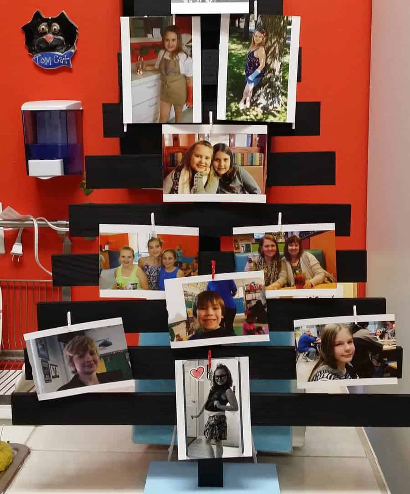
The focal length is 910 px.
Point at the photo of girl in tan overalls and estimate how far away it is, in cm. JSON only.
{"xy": [173, 75], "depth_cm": 133.8}
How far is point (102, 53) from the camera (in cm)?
192.7
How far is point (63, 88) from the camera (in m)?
1.95
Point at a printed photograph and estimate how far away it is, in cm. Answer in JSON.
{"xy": [80, 359], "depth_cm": 133.1}
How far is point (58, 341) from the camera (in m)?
1.33
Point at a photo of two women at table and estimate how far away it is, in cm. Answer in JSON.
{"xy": [288, 256], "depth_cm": 132.9}
